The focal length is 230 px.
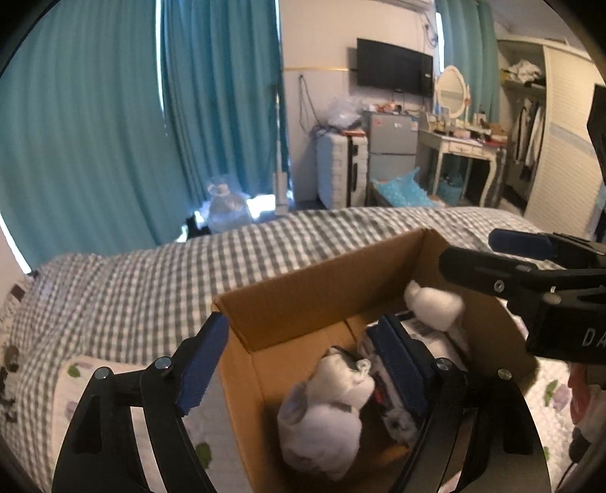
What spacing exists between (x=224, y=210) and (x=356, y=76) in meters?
1.431

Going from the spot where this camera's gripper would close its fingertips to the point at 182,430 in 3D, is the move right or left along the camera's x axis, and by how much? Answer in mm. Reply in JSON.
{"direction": "left", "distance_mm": 32}

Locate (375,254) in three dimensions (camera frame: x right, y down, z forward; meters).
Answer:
(0.067, 0.000, 0.201)

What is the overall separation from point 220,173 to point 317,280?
1.871 meters

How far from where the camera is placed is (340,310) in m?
0.238

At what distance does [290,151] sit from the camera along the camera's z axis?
174.5 cm

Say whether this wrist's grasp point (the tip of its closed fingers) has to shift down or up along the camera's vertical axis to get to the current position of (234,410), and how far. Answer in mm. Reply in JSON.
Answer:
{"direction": "down", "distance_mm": 56}

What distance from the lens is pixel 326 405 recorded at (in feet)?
0.444

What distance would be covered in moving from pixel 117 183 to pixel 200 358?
48.37 inches

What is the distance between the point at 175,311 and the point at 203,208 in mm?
1210

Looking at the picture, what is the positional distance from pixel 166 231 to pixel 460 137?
7.764 feet

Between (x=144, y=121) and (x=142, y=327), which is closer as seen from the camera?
(x=142, y=327)

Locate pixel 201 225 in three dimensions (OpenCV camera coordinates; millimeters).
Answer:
(-717, -211, 1579)

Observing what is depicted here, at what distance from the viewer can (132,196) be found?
0.988 m

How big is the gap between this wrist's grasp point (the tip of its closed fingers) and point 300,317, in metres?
0.094

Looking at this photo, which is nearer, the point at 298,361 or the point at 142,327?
the point at 298,361

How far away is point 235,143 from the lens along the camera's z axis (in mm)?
1674

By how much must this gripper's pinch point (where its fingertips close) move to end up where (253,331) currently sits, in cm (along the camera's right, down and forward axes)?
(-4.4, 3.7, 7.9)

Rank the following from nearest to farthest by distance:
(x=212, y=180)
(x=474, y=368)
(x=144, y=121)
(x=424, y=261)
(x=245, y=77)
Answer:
(x=474, y=368)
(x=424, y=261)
(x=144, y=121)
(x=245, y=77)
(x=212, y=180)

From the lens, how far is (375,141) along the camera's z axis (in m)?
1.375

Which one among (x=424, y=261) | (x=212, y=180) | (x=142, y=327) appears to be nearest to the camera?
(x=424, y=261)

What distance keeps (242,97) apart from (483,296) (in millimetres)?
1889

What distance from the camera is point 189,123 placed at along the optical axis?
1467mm

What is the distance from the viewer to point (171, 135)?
1.430 metres

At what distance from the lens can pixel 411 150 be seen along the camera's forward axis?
4.708 ft

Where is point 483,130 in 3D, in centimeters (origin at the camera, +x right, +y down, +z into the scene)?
(163.3, -111.4, 137.9)

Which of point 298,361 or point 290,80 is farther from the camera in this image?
point 290,80
